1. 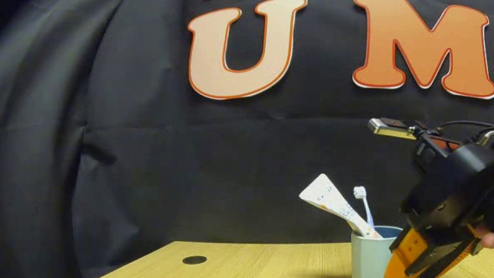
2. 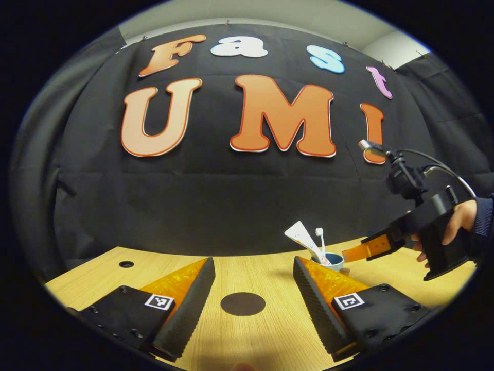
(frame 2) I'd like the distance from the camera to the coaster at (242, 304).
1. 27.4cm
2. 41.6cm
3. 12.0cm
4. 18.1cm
1
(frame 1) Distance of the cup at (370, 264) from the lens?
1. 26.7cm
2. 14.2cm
1
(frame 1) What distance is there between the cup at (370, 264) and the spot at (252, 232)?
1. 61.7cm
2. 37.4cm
2
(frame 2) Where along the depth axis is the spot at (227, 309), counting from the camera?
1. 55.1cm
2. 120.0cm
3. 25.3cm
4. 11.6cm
3
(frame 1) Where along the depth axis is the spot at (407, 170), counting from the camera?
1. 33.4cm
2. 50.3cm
2
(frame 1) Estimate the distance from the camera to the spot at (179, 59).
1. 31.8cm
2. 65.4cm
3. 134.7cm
2
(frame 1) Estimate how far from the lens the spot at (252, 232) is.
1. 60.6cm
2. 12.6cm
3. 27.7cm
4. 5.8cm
1
